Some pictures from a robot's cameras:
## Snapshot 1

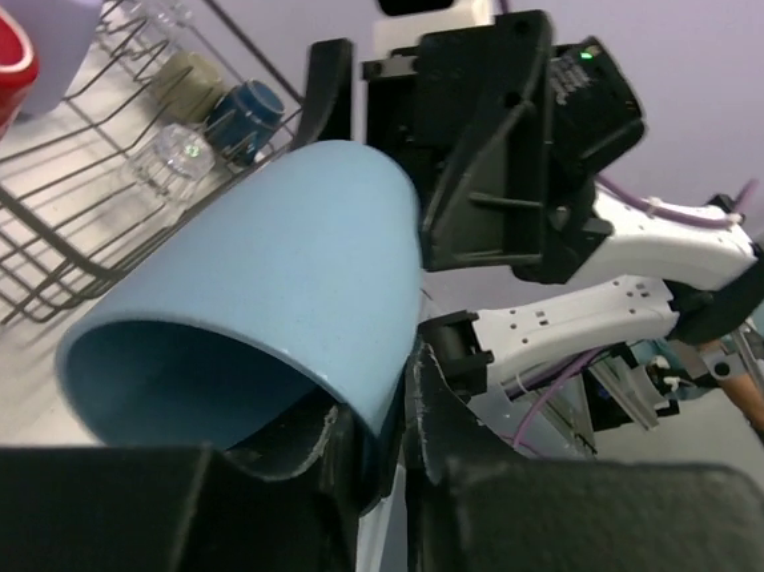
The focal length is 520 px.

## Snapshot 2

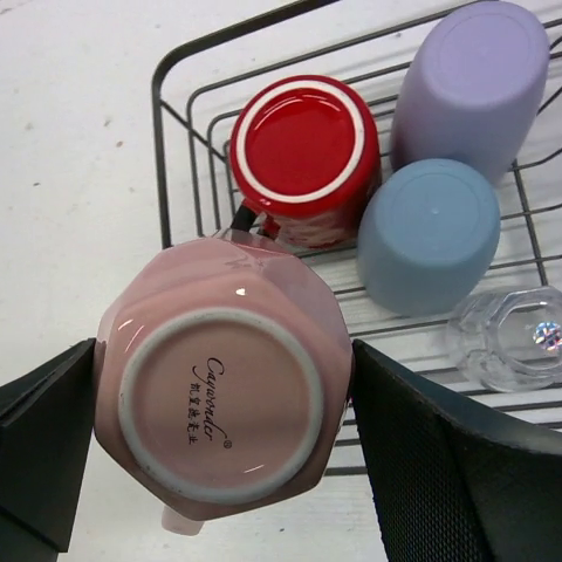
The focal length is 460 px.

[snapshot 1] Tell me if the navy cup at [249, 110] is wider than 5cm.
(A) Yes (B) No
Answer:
A
